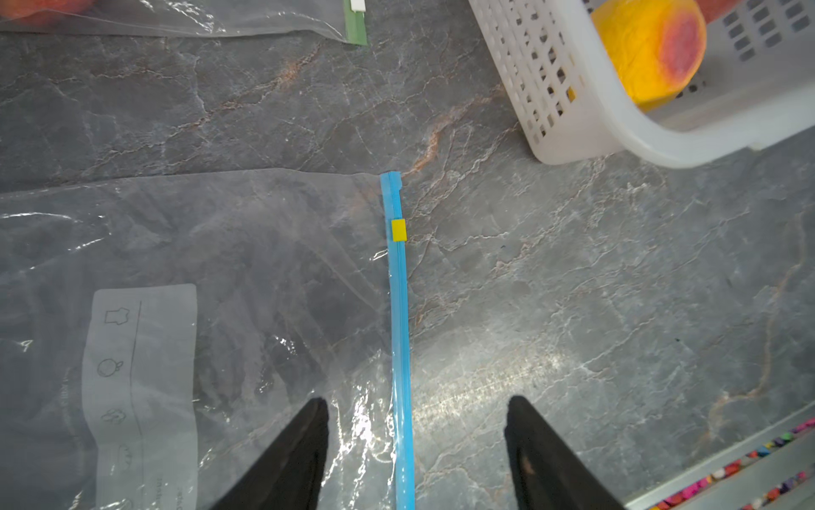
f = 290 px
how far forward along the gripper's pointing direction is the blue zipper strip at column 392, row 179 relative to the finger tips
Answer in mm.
Along the tool axis, the blue zipper strip at column 392, row 179 sits beyond the tool tip by 138 mm.
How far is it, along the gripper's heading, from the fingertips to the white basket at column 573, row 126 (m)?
Measured along the approach axis, the fingertips are short of the white basket at column 573, row 126 by 0.102 m.
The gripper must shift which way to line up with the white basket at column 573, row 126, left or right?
Horizontally, the white basket at column 573, row 126 is offset from the gripper to the right.
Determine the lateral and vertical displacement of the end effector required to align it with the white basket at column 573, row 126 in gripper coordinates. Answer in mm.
The sideways and vertical offset from the gripper's axis to the white basket at column 573, row 126 is 87 mm right and 75 mm up.
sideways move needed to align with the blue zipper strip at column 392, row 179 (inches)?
Lining my fingers up with the blue zipper strip at column 392, row 179 takes a sideways move of 0.5 in left.
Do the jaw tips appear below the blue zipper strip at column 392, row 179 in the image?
Yes.
